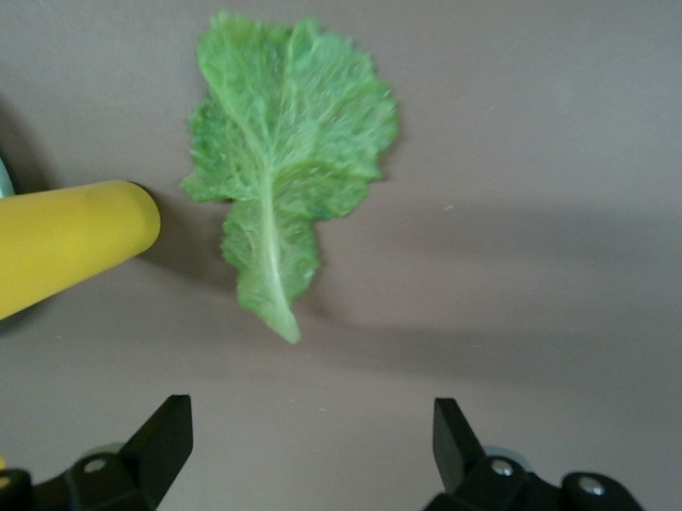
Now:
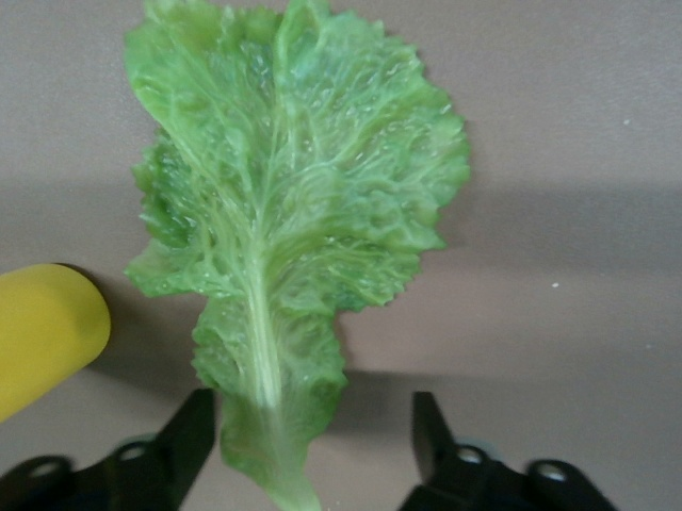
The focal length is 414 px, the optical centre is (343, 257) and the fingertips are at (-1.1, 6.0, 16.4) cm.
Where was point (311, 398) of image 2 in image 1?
[296, 269]
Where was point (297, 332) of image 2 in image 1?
[289, 228]
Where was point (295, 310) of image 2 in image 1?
[289, 211]
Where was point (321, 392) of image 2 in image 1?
[302, 266]
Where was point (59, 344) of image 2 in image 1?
[133, 228]
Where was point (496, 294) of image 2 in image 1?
[412, 211]
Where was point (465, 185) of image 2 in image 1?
[394, 140]
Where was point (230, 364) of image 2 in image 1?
[246, 246]
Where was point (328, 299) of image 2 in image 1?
[309, 210]
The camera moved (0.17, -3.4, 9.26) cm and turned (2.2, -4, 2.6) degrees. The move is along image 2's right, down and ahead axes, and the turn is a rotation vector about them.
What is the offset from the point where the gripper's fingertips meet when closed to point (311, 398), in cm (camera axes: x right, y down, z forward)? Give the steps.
Same point in image 1: (296, 269)
Lens distortion: small
Corrected for the turn = (296, 269) rotated by (-2.2, 4, -2.6) degrees = (326, 286)
Shift in y = 286 − 398 = -112 px
Pixels from centre = 286 − 257 = 29 px
Depth = (focal length × move down − pixels from centre × move ahead) / shift = (414 × (-3.4) − 29 × 9.26) / (-112) = (-1407.6 − 268.54) / (-112) = -1676.14 / (-112) = 15.0 cm
Right of the camera = (x − centre x) × depth / focal length = (311 − 343) × 15.0 / 414 = -1.2 cm
Down from the camera = (y − centre y) × depth / focal length = (398 − 257) × 15.0 / 414 = 5.1 cm
Offset = (right, down, depth) − fingertips = (-1.2, 5.1, 15.0) − (-1.1, 6.0, 16.4) = (-0.1, -0.9, -1.4) cm
Between the fingers? yes
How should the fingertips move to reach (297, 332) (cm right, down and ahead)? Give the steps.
Same point in image 1: (289, 228)
Lens distortion: small
Corrected for the turn = (289, 228) rotated by (-2.2, 4, -2.6) degrees = (317, 246)
Shift in y = 246 − 332 = -86 px
Pixels from centre = 246 − 257 = -11 px
Depth = (focal length × move down − pixels from centre × move ahead) / shift = (414 × (-3.4) − (-11) × 9.26) / (-86) = (-1407.6 − (-101.86)) / (-86) = -1305.74 / (-86) = 15.2 cm
Right of the camera = (x − centre x) × depth / focal length = (297 − 343) × 15.2 / 414 = -1.7 cm
Down from the camera = (y − centre y) × depth / focal length = (332 − 257) × 15.2 / 414 = 2.8 cm
Offset = (right, down, depth) − fingertips = (-1.7, 2.8, 15.2) − (-1.1, 6.0, 16.4) = (-0.6, -3.2, -1.2) cm
Between the fingers? no
